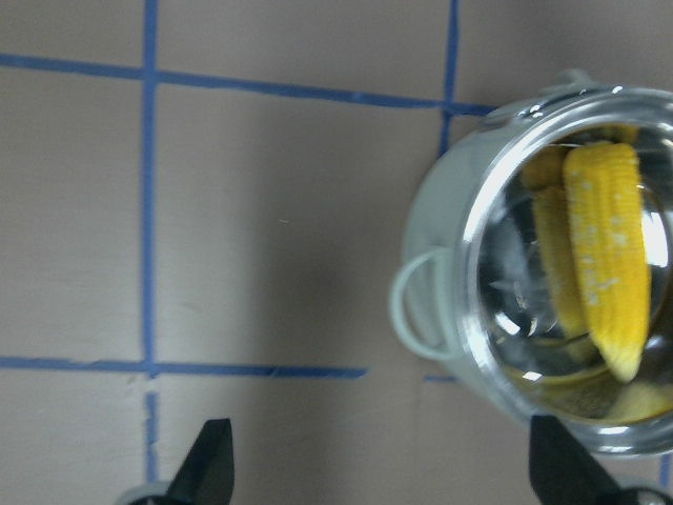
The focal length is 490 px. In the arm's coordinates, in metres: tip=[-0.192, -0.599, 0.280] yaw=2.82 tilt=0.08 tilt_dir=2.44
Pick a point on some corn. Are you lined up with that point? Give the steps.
Corn: at (602, 178)
Spot straight below the gripper: (330, 272)
Offset right in the image ~ 0.184 m
Offset up in the image ~ 0.080 m
Image right, in the arm's axes = (cos(yaw), sin(yaw)) = (cos(2.82), sin(2.82)) = (-0.949, 0.316)
Image up, in the arm's axes = (-sin(yaw), cos(yaw)) = (-0.316, -0.949)
Move = offset right * image right + offset up * image up = 0.184 * (-0.949, 0.316) + 0.080 * (-0.316, -0.949) = (-0.200, -0.018) m
Target = tip + move = (-0.192, -0.599) + (-0.200, -0.018) = (-0.392, -0.617) m
Length of the move = sqrt((-0.200)**2 + (-0.018)**2) = 0.201 m
Lined up (within 0.02 m)? 0.201 >= 0.02, so no
